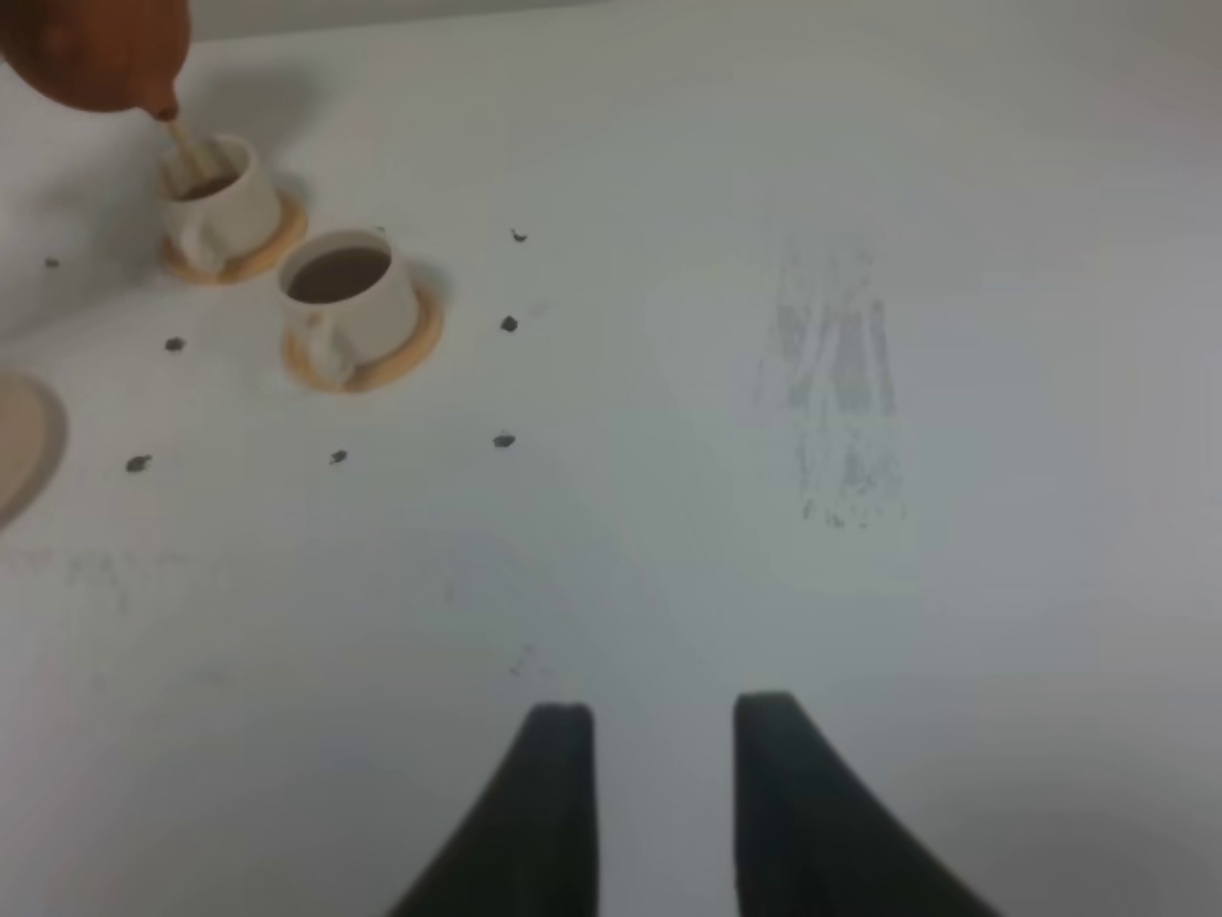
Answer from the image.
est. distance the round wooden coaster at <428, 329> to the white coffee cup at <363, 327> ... 0.042 m.
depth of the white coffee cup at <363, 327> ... 0.497 m.
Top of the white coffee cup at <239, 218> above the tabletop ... 0.052 m.
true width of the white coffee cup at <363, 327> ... 0.057 m.
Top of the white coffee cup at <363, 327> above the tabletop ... 0.046 m.
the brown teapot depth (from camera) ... 0.467 m.
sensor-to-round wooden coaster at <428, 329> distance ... 0.531 m.
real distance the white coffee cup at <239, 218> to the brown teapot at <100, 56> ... 0.101 m.
